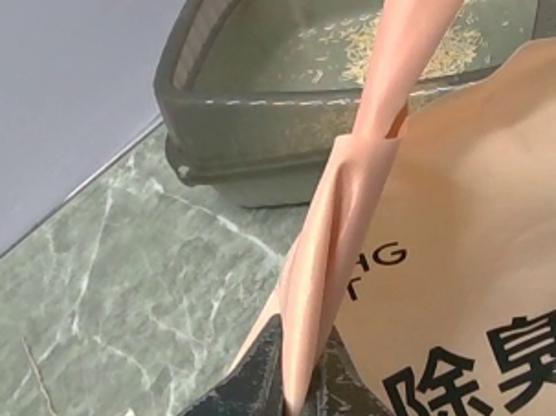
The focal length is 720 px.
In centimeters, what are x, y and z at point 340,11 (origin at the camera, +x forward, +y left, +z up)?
(66.4, -5.8, 17.9)

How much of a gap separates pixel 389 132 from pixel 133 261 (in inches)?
19.77

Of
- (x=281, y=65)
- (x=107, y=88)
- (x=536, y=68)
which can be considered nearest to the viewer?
(x=536, y=68)

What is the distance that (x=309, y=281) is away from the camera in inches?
4.48

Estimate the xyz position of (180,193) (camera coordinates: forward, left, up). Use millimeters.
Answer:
(624, 82, 12)

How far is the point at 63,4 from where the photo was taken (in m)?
0.66

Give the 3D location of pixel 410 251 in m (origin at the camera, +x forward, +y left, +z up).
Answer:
(0.166, -0.031, -0.010)

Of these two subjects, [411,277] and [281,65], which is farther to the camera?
[281,65]

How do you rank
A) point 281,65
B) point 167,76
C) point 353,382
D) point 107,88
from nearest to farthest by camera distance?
point 353,382 < point 167,76 < point 281,65 < point 107,88

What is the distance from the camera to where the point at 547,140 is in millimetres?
165

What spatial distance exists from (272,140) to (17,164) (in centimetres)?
32.7

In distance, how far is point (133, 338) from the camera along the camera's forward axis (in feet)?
1.74

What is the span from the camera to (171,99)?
1.636ft

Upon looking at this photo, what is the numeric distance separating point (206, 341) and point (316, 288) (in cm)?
39.4

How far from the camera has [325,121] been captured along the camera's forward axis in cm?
45.3

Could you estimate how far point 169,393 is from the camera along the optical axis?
1.571 ft

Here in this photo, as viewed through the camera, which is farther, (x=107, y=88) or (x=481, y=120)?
(x=107, y=88)

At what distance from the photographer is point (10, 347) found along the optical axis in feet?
1.95

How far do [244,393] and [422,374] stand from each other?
0.274ft

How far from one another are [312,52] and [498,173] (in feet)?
1.69

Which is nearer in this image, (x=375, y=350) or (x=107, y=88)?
(x=375, y=350)

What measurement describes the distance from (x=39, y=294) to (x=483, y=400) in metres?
0.52

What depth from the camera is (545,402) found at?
0.17 meters
